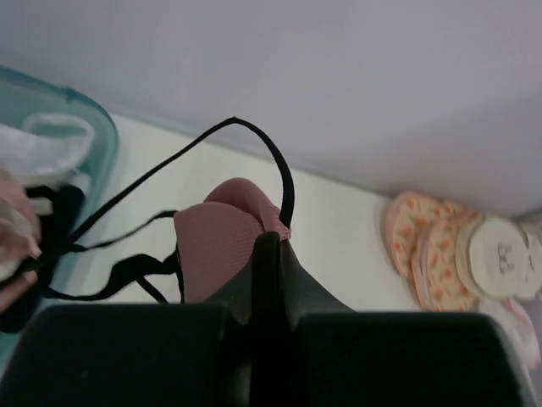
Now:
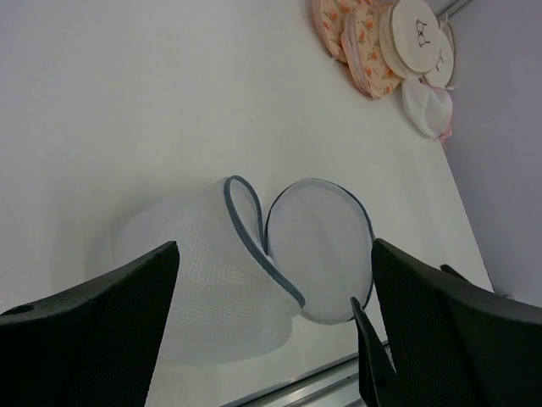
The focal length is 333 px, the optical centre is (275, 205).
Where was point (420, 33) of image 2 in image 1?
[502, 258]
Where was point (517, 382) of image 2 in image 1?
on the gripper
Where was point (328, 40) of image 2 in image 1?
[397, 260]
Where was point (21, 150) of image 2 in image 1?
out of view
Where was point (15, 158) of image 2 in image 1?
out of view
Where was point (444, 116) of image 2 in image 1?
[527, 357]
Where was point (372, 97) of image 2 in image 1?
hidden
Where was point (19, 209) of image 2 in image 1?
out of view
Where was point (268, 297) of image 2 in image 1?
out of view
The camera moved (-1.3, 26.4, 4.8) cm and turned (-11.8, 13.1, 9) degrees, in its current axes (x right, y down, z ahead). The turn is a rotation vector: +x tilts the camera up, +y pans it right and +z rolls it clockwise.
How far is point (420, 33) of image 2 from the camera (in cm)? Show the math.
In image 1: (502, 258)
Lens distortion: small
Without the rotation = (502, 258) rotated by (11.8, -13.1, -9) degrees = (404, 160)
Disparity in y = 160 - 33 = 127 px
Pixels from centre = 160 - 205 = -45 px
Depth = (focal length × move down - pixels from centre × move ahead) / disparity = (333 × 26.4 - (-45) × 4.8) / 127 = (8791.2 - (-216)) / 127 = 9007.2 / 127 = 70.9 cm
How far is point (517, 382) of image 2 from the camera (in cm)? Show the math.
In image 1: it moves with the camera, so can't triangulate
Estimated depth ≈ 6.0 cm
